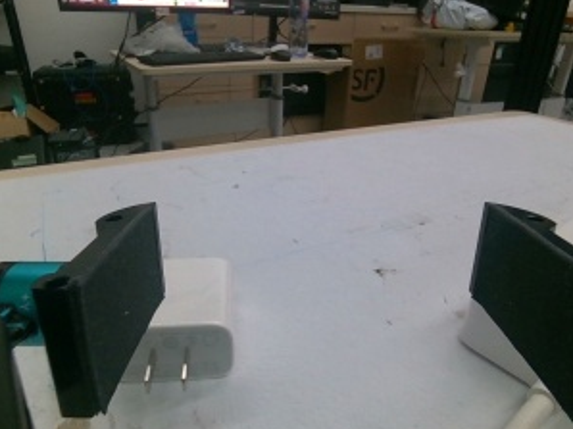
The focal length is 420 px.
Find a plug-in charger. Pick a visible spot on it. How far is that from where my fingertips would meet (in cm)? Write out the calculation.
Where the fingertips would meet: pixel (316, 250), depth ≈ 11.4 cm
Plug-in charger: pixel (183, 353), depth ≈ 15.9 cm
Forward = object depth - fingertip depth = 15.9 - 11.4 = 4.5 cm
Right of the fingertips ≈ -4.7 cm
Down from the fingertips ≈ 4.2 cm
Distance = sqrt(forward^2 + right^2 + down^2) = sqrt(4.5^2 + (-4.7)^2 + 4.2^2) = 7.7 cm
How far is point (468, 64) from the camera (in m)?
2.105
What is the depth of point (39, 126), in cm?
210.2
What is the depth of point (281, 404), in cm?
15.8
